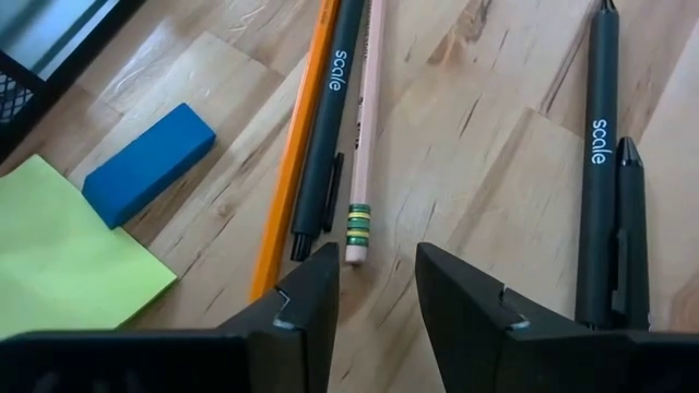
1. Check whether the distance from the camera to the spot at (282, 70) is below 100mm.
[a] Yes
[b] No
[b]
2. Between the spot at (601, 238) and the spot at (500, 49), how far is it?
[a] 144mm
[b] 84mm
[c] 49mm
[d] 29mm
[b]
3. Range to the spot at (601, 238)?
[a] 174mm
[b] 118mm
[b]
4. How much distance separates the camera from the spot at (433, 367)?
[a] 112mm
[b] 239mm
[a]
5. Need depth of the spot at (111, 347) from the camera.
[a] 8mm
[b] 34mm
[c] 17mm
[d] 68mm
[b]
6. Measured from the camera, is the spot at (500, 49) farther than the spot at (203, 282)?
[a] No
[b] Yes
[b]
